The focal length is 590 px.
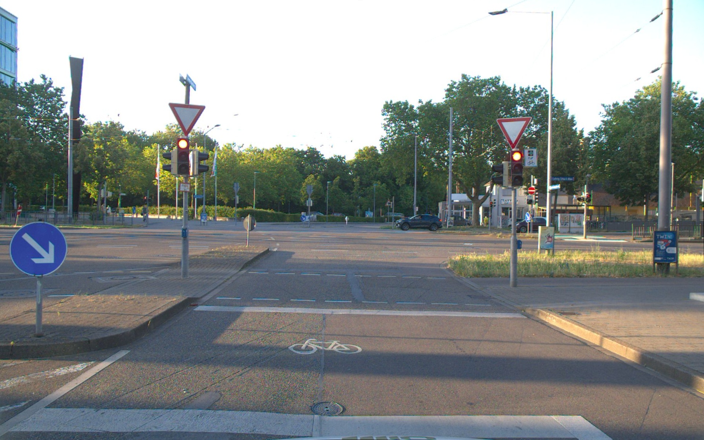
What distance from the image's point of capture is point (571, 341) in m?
7.87

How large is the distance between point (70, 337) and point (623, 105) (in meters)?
78.3

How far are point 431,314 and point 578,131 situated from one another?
56125 mm

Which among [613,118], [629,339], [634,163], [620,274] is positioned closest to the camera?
[629,339]

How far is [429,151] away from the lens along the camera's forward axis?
63887mm

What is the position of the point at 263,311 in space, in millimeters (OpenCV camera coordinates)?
(-1548, 1491, 9723)

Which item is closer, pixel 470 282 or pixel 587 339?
pixel 587 339

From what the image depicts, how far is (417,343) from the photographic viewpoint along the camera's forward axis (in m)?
7.48

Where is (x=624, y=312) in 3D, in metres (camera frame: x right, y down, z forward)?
(4.35, 1.49, 9.65)

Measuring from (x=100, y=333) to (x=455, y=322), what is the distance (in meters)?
5.10

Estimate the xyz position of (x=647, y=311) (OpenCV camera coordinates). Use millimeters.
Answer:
(4740, 1482, 9683)

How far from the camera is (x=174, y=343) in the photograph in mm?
7162

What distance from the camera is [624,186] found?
60.4 m

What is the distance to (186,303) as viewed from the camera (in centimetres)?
983

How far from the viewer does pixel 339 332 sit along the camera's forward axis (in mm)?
8194

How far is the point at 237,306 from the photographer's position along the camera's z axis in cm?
1023

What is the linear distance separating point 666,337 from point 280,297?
6701mm

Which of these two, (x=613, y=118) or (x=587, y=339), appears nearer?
(x=587, y=339)

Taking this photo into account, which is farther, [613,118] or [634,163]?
[613,118]

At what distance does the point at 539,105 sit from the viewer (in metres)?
67.7

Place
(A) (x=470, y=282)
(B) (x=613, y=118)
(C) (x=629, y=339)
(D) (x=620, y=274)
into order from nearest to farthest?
(C) (x=629, y=339), (A) (x=470, y=282), (D) (x=620, y=274), (B) (x=613, y=118)

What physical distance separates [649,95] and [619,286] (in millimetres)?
67076

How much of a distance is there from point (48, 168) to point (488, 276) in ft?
218
